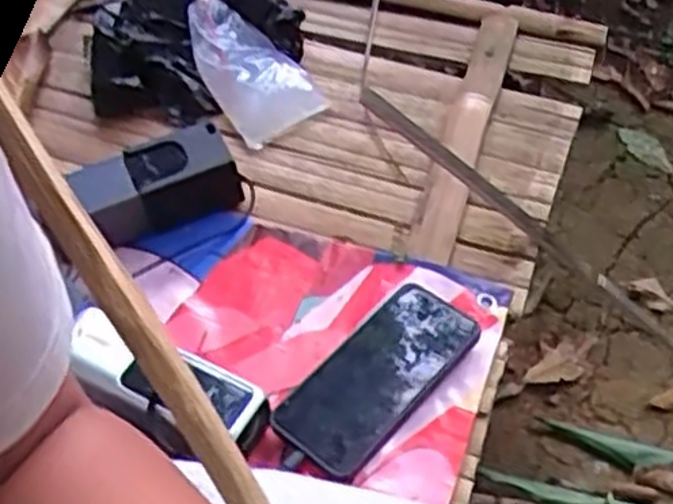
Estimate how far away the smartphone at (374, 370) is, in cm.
66.6
